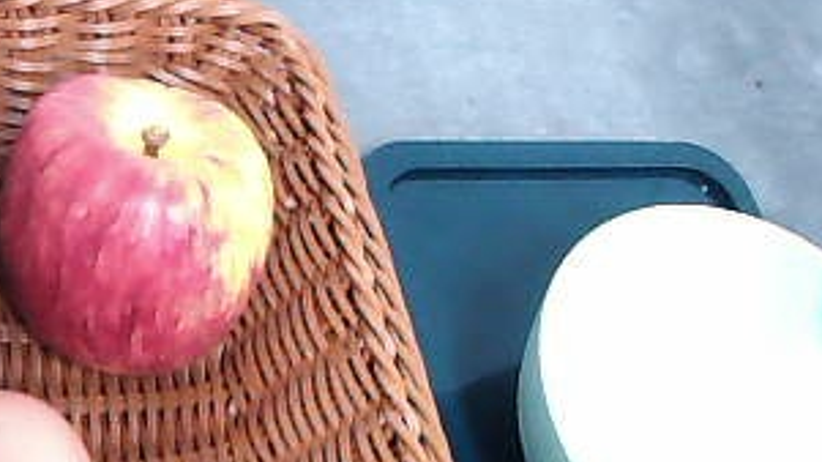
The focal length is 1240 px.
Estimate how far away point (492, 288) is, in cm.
42.4
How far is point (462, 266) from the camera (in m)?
0.42
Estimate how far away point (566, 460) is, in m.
0.33
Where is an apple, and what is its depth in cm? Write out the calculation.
Position in the image: (137, 192)
Endpoints: (100, 368), (165, 86)
Size in the image = sqrt((165 - 100)^2 + (368 - 86)^2) = 289 px
Real size ≈ 7.5 cm
Depth = focal length * real size / size in the image = 1240 * 7.5 / 289 = 32.2 cm
